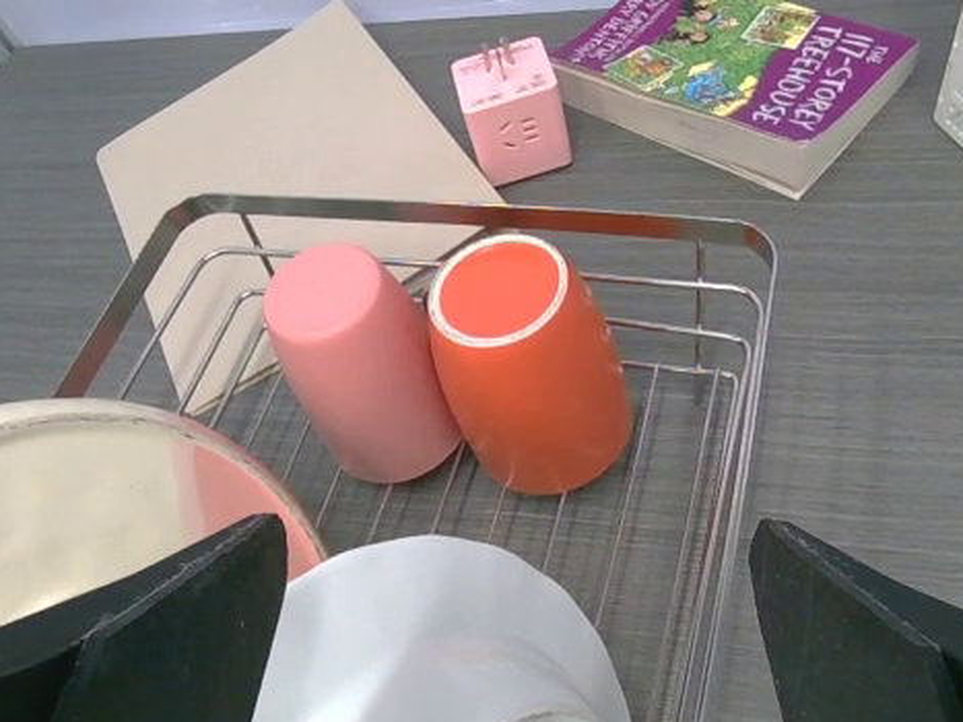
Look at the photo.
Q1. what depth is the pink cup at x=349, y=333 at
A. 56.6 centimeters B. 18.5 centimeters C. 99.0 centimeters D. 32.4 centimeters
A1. D. 32.4 centimeters

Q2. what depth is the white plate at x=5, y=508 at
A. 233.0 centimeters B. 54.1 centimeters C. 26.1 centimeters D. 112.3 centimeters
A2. C. 26.1 centimeters

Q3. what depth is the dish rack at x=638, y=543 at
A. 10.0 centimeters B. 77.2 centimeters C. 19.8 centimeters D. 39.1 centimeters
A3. D. 39.1 centimeters

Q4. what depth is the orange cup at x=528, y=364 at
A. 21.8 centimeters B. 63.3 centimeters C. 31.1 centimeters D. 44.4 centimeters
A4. C. 31.1 centimeters

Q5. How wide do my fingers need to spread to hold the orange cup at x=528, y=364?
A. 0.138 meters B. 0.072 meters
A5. B. 0.072 meters

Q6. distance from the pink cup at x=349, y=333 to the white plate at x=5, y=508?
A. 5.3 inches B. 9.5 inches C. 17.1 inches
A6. A. 5.3 inches

